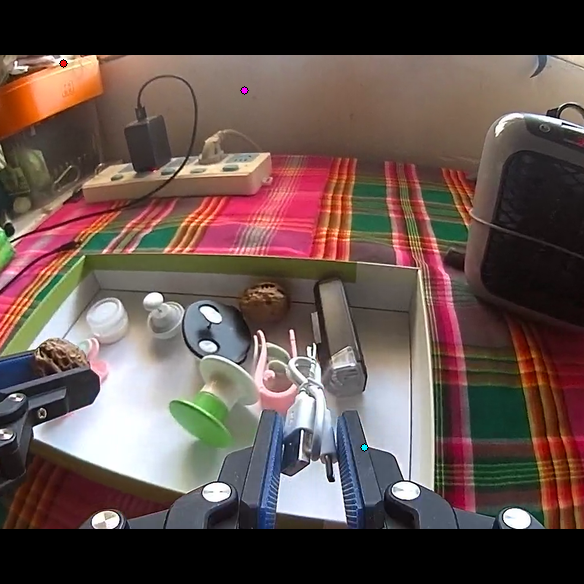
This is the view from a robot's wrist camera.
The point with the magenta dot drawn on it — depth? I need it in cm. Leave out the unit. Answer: 47.6
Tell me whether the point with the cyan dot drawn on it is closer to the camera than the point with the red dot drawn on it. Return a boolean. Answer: true
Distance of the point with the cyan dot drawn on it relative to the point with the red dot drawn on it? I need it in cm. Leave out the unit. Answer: 60.1
